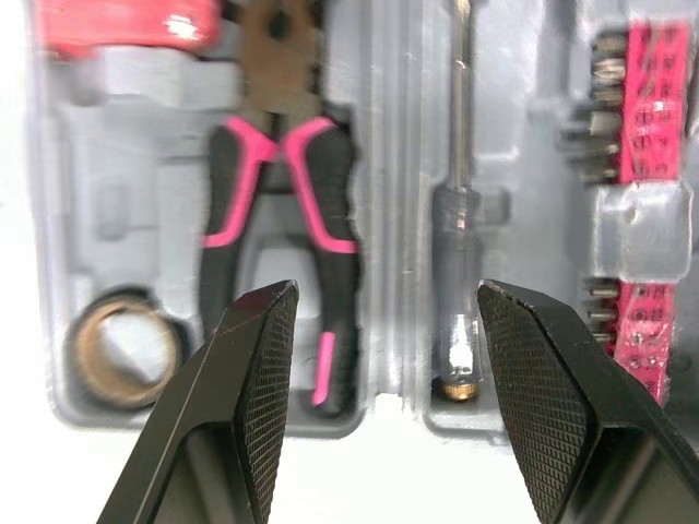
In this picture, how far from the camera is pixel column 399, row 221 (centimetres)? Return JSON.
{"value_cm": 14.7}
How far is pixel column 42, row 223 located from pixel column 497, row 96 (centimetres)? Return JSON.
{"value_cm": 16.7}
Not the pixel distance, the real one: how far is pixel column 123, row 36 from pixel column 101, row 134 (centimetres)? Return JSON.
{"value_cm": 3.5}
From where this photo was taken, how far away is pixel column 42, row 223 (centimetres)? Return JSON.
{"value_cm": 15.7}
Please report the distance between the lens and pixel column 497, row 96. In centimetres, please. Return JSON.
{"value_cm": 14.3}
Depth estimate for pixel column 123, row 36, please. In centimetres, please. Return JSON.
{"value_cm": 14.6}
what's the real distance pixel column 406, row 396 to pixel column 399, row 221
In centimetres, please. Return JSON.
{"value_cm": 6.2}
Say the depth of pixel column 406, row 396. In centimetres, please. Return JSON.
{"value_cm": 15.3}
